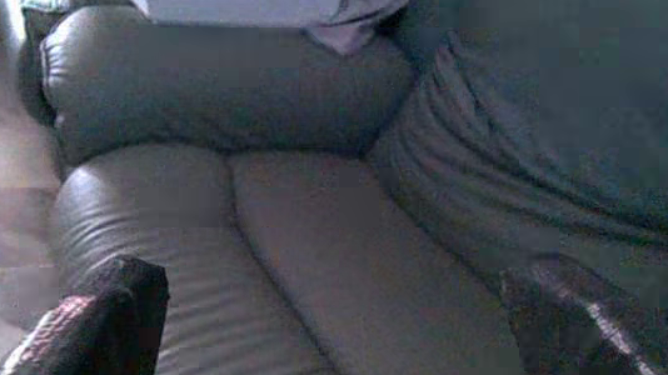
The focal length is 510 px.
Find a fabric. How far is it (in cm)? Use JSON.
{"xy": [228, 90], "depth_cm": 74.6}
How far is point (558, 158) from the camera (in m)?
0.631
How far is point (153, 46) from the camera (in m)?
0.712
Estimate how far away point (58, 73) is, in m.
0.671
